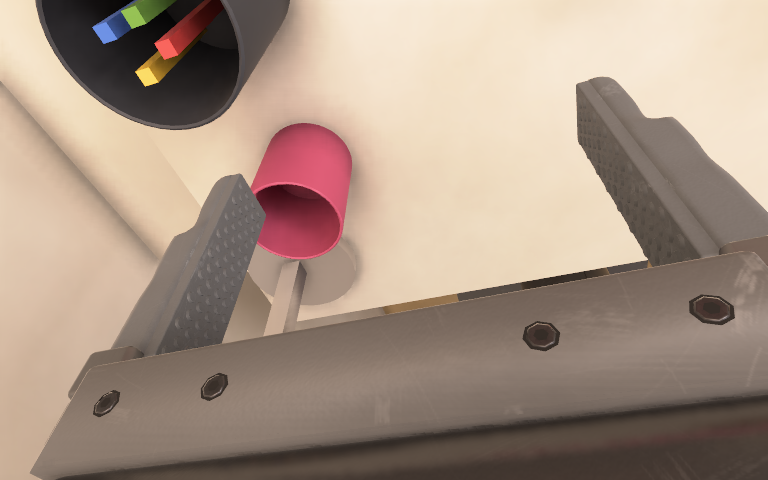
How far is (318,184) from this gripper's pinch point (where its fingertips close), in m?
0.20

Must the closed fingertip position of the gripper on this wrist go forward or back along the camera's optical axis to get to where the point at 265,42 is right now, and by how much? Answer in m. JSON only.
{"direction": "forward", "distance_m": 0.126}

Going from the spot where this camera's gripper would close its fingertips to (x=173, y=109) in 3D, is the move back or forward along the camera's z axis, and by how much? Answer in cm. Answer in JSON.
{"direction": "forward", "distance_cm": 12.2}

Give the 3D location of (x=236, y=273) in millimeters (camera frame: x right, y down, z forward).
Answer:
(-46, 10, 141)

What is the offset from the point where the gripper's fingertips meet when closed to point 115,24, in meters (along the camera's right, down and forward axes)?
(-0.136, -0.076, 0.067)

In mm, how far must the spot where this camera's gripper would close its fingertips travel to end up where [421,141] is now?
265

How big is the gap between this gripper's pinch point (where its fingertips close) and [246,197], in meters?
0.06

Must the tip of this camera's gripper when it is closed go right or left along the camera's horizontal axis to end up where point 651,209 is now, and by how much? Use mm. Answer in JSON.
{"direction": "right", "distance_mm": 49}

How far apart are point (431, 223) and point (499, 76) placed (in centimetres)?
16.2

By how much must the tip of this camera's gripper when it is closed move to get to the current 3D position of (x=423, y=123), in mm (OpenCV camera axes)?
(28, -74, 245)

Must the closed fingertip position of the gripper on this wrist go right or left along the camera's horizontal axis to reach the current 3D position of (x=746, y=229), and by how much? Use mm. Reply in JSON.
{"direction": "right", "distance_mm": 56}

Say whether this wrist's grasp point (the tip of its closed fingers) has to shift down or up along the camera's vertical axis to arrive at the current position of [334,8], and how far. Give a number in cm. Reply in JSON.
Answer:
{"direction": "up", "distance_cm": 14.4}

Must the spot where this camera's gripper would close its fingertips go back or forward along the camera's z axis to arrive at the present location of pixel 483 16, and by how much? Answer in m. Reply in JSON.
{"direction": "forward", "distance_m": 0.185}

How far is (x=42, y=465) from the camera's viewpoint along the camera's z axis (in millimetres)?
71

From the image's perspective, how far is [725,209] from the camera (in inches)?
3.26

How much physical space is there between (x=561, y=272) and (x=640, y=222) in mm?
440

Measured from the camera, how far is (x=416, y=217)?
18.43 inches

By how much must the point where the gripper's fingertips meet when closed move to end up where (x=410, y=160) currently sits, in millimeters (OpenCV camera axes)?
(18, -46, 270)

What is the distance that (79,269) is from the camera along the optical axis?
0.49 metres

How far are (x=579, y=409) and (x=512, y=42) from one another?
350 millimetres
